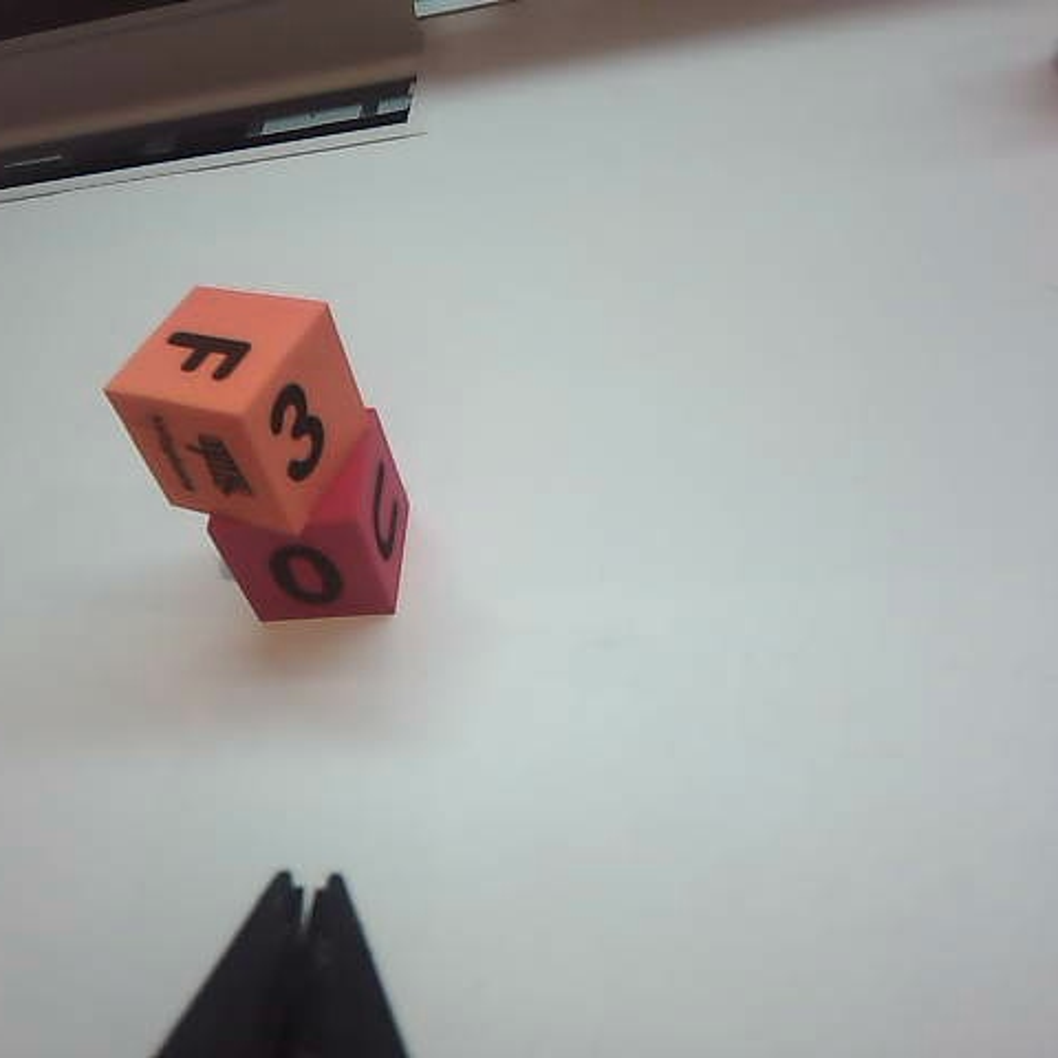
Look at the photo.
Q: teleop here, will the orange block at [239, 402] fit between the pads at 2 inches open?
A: No.
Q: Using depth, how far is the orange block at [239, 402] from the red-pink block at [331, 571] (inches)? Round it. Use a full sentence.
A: The actual distance between the orange block at [239, 402] and the red-pink block at [331, 571] is close to 3 inches.
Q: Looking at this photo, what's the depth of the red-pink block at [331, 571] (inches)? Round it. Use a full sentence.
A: Seen from the camera, the red-pink block at [331, 571] lies at a depth of 13 inches.
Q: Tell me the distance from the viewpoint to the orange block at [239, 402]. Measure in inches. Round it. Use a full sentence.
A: The z-distance from the camera to the orange block at [239, 402] is 11 inches.
